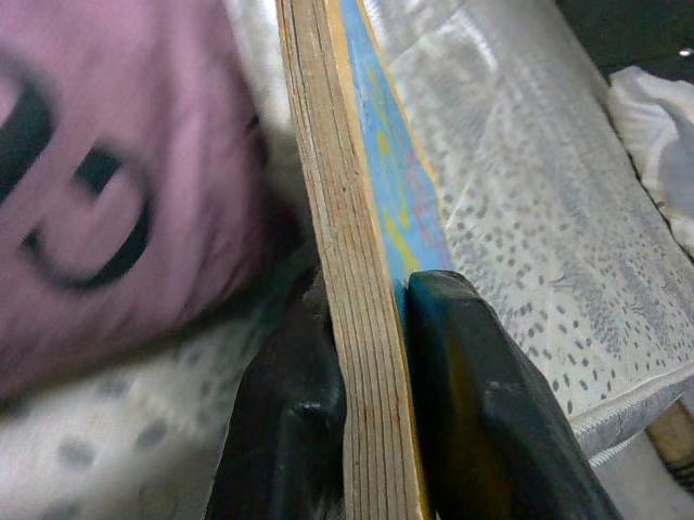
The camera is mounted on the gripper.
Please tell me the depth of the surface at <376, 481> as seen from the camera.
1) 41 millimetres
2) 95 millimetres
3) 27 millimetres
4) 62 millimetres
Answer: 4
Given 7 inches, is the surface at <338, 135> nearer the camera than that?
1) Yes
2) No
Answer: 1
